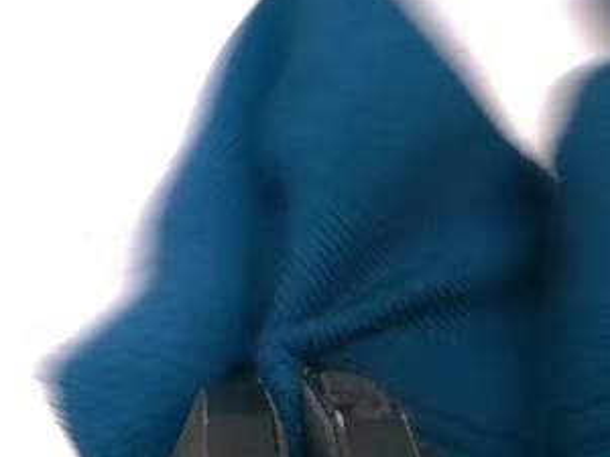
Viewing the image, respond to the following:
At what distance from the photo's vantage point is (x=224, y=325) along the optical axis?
9.4cm

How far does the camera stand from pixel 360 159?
11.2cm

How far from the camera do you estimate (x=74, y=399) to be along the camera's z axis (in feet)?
0.29

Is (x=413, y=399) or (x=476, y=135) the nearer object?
(x=413, y=399)

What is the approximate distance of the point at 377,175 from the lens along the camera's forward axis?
0.11 metres

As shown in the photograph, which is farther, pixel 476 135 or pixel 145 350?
pixel 476 135

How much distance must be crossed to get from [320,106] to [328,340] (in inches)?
1.46

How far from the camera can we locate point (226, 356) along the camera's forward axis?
3.62 inches

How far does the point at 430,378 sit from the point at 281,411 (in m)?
0.02

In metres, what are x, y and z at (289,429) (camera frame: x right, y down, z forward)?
(-0.002, 0.020, 0.080)

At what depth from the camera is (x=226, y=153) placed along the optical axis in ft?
0.37

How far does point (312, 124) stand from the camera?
11.4cm

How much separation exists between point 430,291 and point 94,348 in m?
0.04

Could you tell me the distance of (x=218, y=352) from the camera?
0.302ft

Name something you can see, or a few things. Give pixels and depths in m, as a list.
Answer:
- knit (373, 232): 0.105 m

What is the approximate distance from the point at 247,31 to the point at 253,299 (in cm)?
5.5

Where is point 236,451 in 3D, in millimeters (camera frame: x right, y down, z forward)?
(-6, 19, 68)
